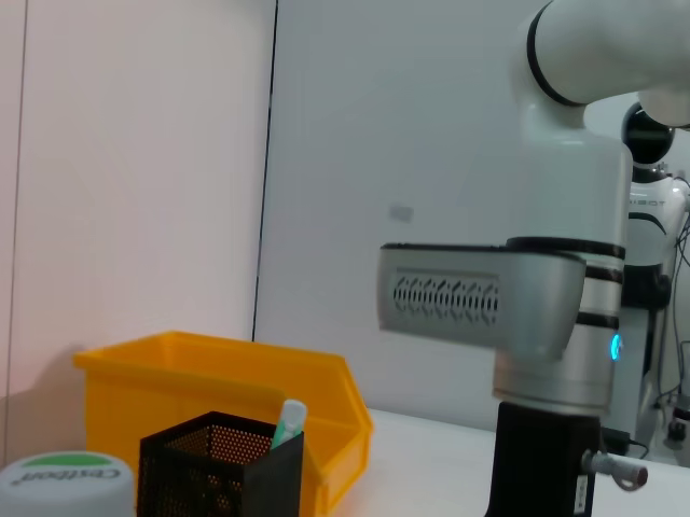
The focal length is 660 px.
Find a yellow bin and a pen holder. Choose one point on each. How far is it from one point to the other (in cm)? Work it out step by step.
Yellow bin: pixel (154, 382), depth ≈ 50.4 cm
Pen holder: pixel (211, 465), depth ≈ 35.7 cm
Offset in the image plane ≈ 7.4 cm
Depth offset = 50.4 − 35.7 = 14.7 cm
Total distance = √(offset in the image plane² + depth offset²) = √(7.4² + 14.7²) = 16.5 cm
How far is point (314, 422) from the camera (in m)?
0.595
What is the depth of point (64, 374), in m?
0.617
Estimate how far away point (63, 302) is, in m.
0.605
